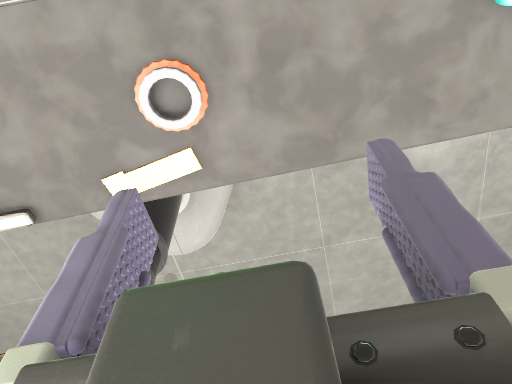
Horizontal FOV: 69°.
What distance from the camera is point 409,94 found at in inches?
15.11

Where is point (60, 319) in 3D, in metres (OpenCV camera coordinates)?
(-0.052, 0.034, 0.099)

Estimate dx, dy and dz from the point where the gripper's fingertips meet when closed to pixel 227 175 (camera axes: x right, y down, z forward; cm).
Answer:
(-3.3, -1.9, 27.2)

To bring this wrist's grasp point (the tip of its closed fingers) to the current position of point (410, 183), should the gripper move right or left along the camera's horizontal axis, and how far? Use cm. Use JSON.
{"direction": "right", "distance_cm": 4.9}

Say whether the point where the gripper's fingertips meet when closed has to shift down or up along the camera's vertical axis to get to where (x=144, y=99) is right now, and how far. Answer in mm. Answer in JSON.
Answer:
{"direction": "up", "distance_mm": 92}

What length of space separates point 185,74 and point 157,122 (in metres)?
0.059

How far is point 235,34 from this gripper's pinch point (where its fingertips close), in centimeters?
24.2

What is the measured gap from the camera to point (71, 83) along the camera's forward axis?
370 millimetres

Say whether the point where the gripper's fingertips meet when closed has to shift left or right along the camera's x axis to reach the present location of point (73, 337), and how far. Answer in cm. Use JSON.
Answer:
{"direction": "left", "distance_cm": 4.6}

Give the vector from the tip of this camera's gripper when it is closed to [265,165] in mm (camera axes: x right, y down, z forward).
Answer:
(11, -31, 266)

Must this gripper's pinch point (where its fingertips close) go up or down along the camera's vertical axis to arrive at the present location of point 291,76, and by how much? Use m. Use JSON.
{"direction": "up", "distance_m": 0.116}

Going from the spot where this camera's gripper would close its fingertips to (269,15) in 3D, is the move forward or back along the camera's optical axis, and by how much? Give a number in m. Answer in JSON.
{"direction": "forward", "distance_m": 0.183}

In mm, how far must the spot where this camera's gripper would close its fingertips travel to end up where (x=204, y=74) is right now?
246

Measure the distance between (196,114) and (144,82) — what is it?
0.057 metres

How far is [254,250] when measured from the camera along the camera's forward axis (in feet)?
4.885

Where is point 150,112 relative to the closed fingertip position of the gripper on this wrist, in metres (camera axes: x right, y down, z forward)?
(-0.106, -0.080, 0.216)

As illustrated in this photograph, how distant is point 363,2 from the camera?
337 millimetres

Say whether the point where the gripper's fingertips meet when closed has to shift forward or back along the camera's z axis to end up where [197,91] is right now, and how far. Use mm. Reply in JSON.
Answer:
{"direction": "forward", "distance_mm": 206}

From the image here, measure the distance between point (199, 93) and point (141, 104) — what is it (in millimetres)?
59

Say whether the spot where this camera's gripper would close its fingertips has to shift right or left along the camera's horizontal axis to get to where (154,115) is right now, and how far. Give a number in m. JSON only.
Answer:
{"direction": "left", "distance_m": 0.102}
